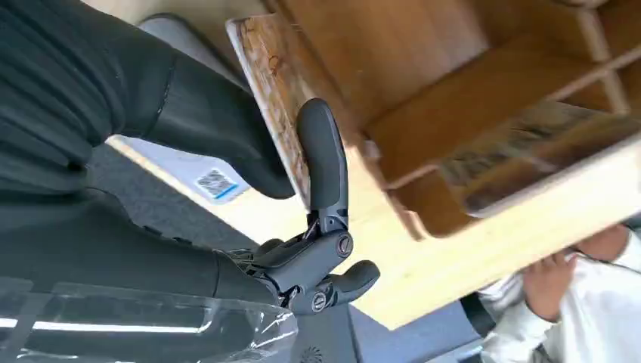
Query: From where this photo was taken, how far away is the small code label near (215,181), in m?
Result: approx. 0.25 m
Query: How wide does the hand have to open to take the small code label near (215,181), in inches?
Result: approx. 1 in
